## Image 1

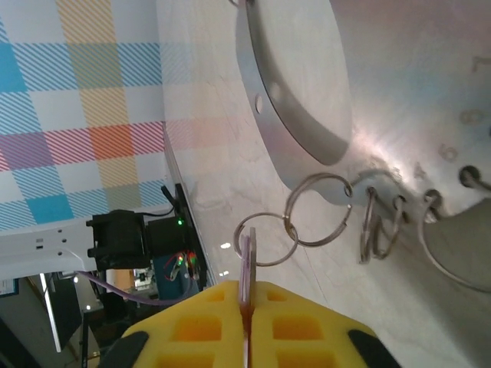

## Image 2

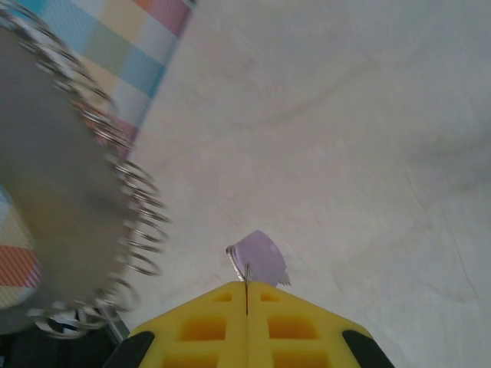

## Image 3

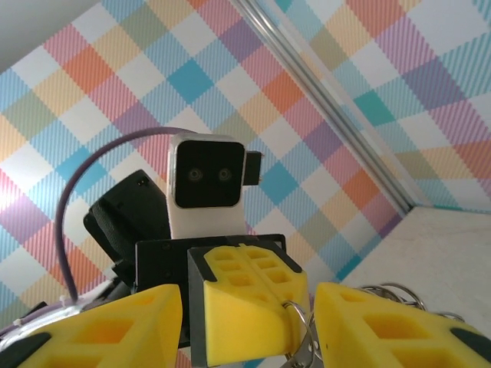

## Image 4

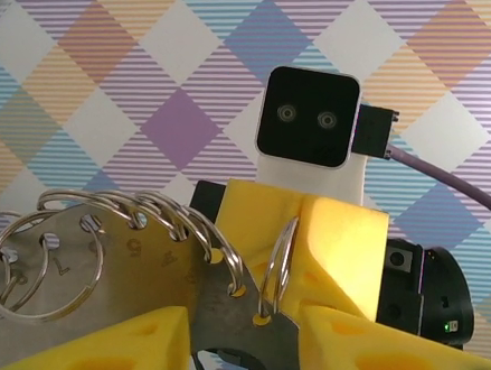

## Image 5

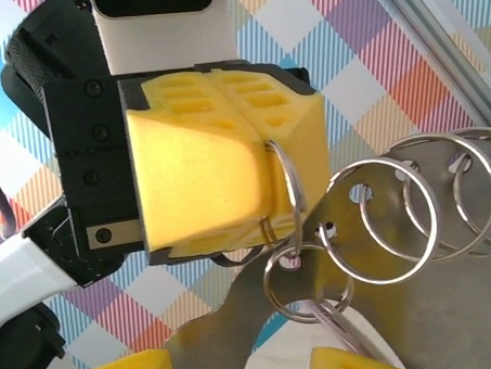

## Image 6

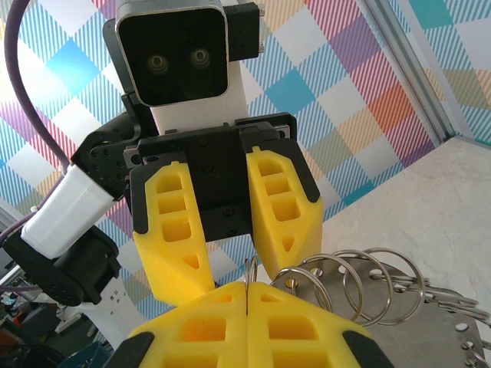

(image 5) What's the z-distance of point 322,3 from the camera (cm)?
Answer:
roughly 75.1 cm
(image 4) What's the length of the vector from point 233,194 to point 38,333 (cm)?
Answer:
roughly 6.9 cm
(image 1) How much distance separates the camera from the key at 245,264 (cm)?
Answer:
roughly 8.2 cm
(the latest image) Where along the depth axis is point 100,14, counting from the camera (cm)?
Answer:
roughly 63.3 cm
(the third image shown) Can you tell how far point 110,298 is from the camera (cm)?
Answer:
roughly 28.9 cm
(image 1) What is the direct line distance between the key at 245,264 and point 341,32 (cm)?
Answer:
roughly 8.0 cm
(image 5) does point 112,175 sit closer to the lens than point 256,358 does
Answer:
yep
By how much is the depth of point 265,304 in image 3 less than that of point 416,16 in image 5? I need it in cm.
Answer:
63.5 cm
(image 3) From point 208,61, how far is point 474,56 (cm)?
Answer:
roughly 56.3 cm
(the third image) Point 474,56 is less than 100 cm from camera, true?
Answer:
yep
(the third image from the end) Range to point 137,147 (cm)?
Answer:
roughly 65.6 cm
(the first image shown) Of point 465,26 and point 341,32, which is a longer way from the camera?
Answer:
point 341,32
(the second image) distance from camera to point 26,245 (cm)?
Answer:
roughly 65.5 cm
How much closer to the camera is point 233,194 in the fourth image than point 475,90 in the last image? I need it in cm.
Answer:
41.9 cm
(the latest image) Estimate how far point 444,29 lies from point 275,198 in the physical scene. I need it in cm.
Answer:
roughly 58.5 cm
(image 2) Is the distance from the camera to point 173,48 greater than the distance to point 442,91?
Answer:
yep
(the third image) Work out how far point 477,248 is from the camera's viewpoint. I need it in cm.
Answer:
roughly 57.0 cm
